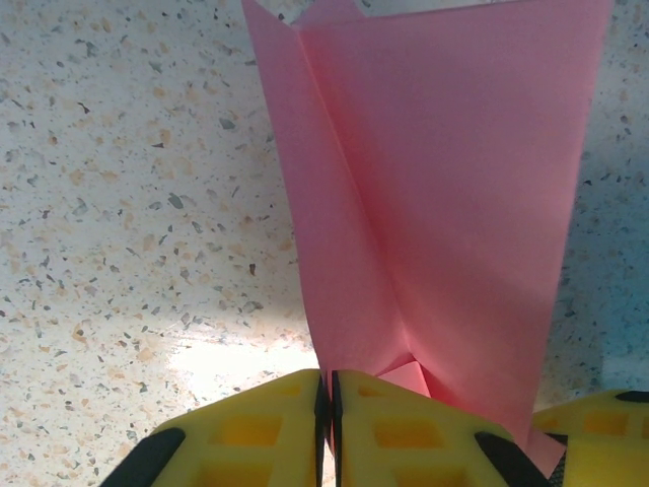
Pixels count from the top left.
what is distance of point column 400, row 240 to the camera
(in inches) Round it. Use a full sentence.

Point column 400, row 240 appears at a camera distance of 5 in.

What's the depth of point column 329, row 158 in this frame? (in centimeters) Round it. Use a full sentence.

From the lens, point column 329, row 158 is about 11 cm away.

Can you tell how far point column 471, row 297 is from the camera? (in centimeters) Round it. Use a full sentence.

Point column 471, row 297 lies at roughly 12 cm from the camera.

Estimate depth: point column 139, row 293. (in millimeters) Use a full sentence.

The camera is separated from point column 139, row 293 by 119 mm.

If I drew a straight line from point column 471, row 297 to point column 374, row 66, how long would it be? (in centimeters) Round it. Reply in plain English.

Straight-line distance, point column 471, row 297 to point column 374, row 66: 8 cm.

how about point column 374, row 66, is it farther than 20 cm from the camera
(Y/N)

N

